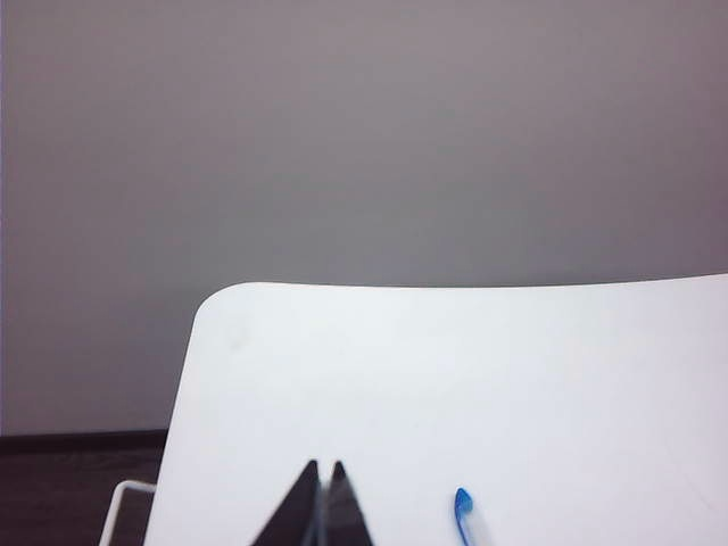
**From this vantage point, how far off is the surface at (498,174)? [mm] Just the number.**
788

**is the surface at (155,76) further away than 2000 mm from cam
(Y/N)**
N

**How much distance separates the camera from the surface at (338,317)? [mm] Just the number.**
454

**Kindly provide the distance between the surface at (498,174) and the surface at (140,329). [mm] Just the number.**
666

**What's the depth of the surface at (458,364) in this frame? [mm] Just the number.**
414

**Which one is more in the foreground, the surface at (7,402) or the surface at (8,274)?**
surface at (8,274)

